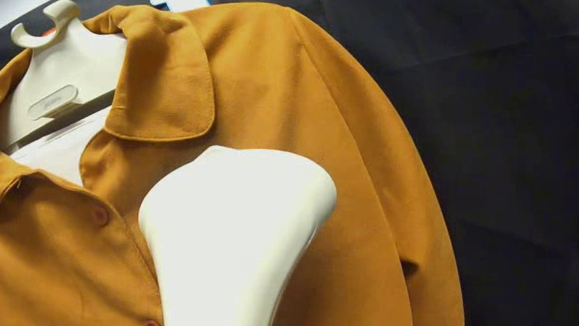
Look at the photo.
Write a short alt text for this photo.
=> A mustard-coloured collared garment on a hanger lies against a dark cloth, with a smooth white object in front of it.
How far is the point at (223,281) from where the picture was taken?
=> 4.3 in.
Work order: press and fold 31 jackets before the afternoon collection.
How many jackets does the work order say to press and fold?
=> The work order says to press and fold 31 jackets.
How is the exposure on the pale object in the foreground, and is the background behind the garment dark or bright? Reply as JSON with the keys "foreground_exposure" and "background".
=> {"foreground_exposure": "very bright, with little surface detail", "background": "dark"}
Tell me whether the point at (382,233) is closer to the camera than the point at (388,51). Answer yes or no.
=> Yes.
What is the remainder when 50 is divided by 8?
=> The remainder is 2, since 8 times 6 is 48.
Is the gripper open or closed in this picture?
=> It isn't possible to say for sure, because no clear pair of gripper fingers can be seen.
